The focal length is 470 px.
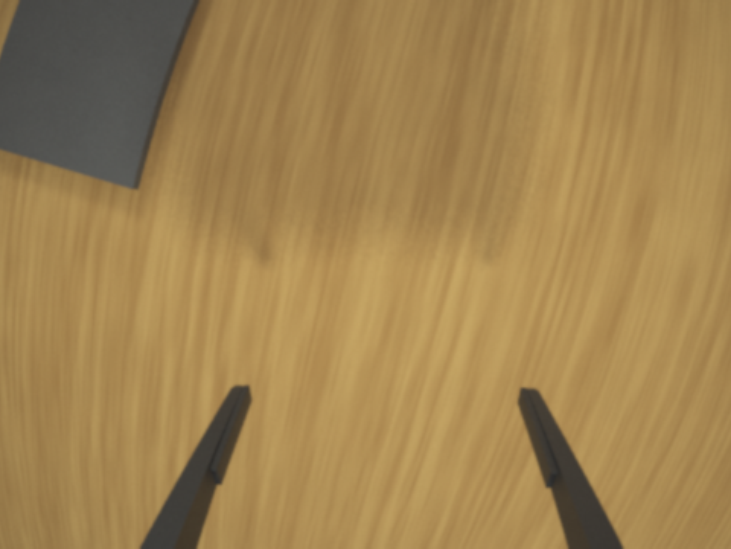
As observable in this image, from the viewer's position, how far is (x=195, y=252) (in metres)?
0.146

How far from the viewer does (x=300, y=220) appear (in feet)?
0.471

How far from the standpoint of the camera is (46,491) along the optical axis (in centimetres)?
16.6

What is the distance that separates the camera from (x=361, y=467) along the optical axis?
0.512 ft

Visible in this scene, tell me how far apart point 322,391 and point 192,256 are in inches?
2.43

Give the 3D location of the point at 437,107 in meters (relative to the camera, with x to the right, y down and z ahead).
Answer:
(0.022, -0.052, 0.137)

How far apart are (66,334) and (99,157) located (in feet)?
0.224

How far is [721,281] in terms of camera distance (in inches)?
5.57

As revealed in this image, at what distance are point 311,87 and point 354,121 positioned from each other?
0.017 metres

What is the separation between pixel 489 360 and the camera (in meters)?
0.149

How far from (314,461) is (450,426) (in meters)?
0.049

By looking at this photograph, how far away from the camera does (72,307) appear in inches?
5.94

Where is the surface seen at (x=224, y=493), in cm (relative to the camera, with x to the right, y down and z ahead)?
(-5.4, 8.3, 16.0)

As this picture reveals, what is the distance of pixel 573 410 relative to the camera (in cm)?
15.1
